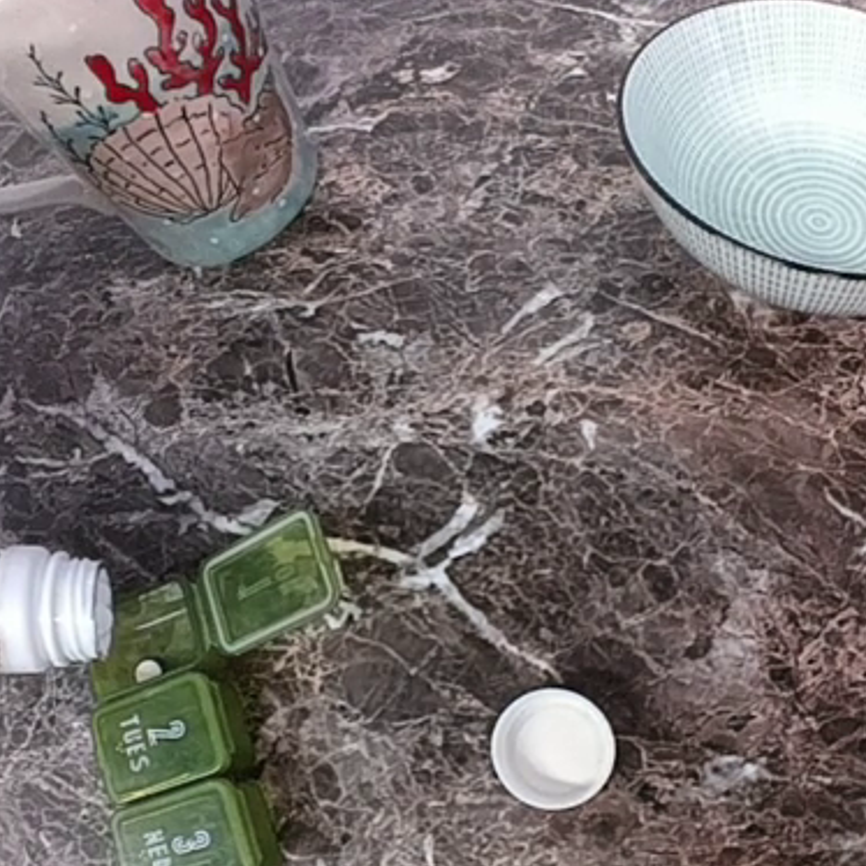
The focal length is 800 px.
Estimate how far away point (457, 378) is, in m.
0.238
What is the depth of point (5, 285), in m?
0.301
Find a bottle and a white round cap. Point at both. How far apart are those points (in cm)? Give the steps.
Bottle: pixel (45, 603), depth ~ 17.1 cm
White round cap: pixel (554, 749), depth ~ 19.0 cm
Offset across the image ~ 12.8 cm
Depth offset = 19.0 - 17.1 = 1.9 cm
Straight-line distance = sqrt(offset across the image**2 + depth offset**2) = sqrt(12.8**2 + 1.9**2) = 12.9 cm
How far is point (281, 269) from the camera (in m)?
0.266
